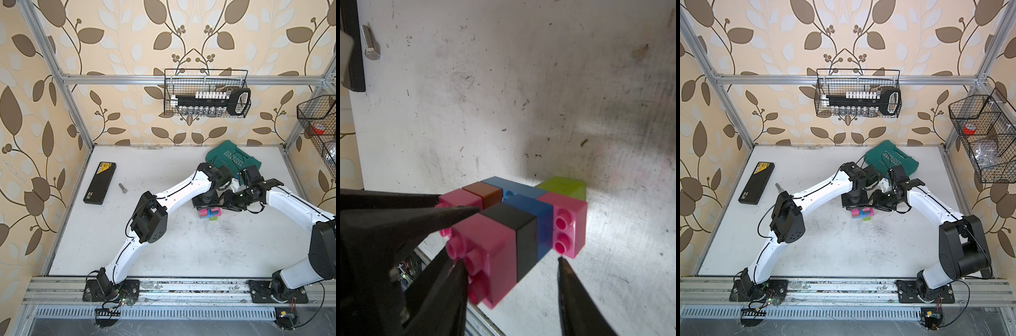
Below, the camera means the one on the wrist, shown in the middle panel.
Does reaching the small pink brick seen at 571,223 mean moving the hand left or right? For the small pink brick seen at 571,223, it's right.
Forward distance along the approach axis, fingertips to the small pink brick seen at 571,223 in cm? Approx. 3.1 cm.
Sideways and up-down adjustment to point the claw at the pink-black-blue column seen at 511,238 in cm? Shift it 0.2 cm to the left and 1.2 cm up.
